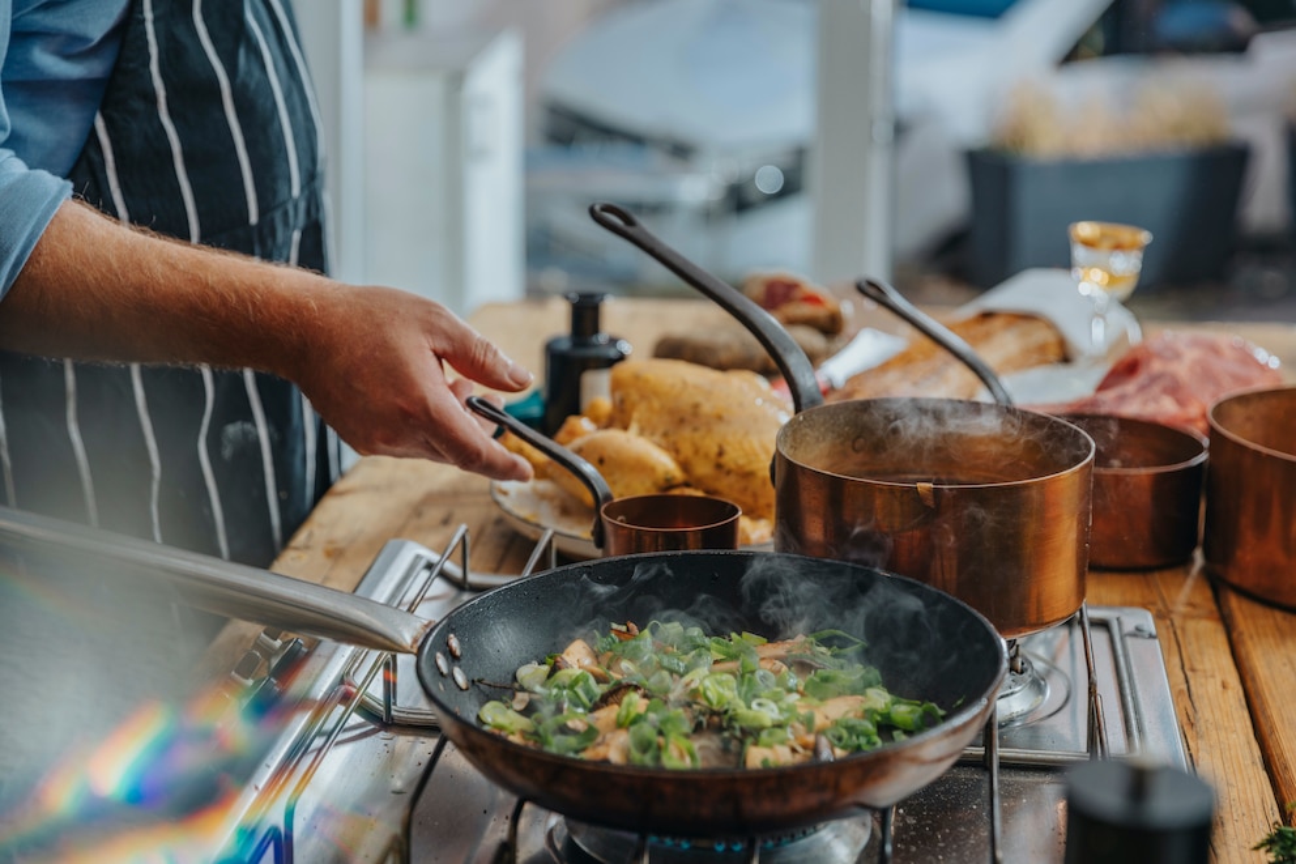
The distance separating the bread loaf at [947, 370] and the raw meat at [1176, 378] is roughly 17 centimetres.
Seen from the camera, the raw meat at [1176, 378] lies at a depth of 148 centimetres.
